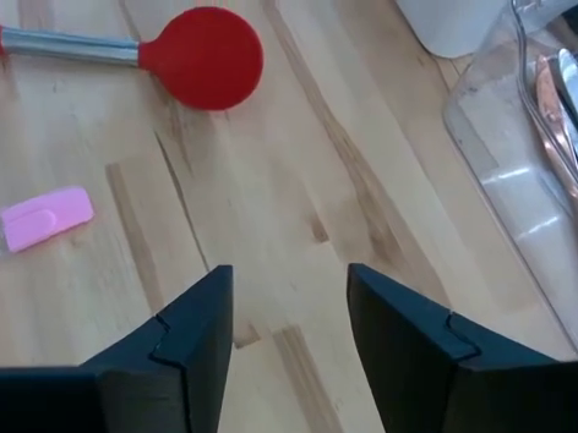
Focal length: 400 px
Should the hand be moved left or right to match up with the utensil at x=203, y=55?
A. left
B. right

A. left

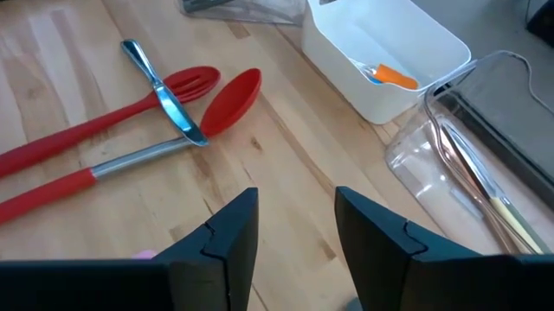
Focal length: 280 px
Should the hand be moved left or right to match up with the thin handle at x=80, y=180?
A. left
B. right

A. left

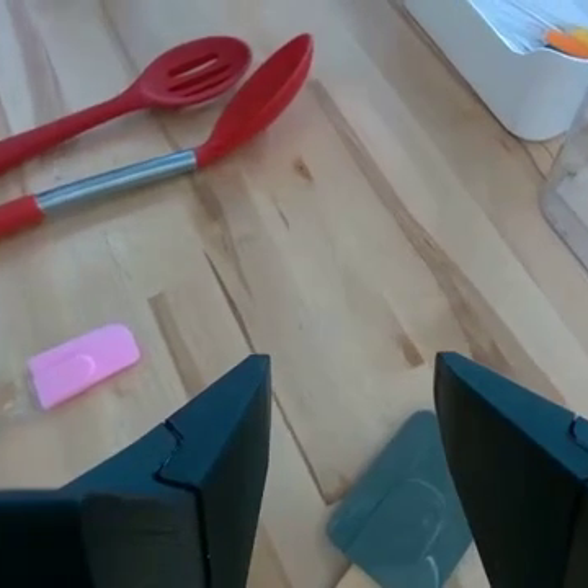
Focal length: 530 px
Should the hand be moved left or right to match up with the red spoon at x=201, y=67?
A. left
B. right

A. left

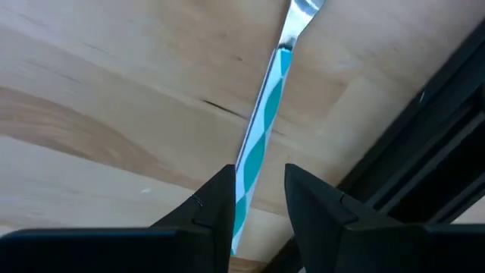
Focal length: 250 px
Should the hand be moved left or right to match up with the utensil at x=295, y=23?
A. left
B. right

B. right

